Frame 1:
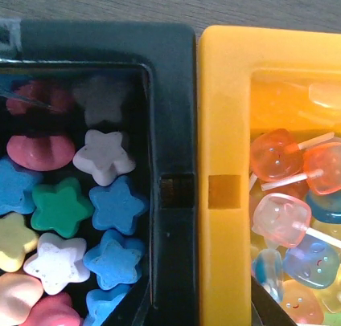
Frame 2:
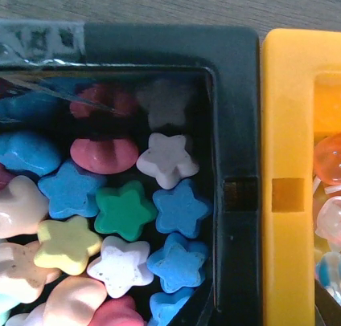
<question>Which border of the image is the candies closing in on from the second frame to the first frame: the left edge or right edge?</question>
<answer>left edge</answer>
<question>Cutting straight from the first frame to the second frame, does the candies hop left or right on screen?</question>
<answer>right</answer>
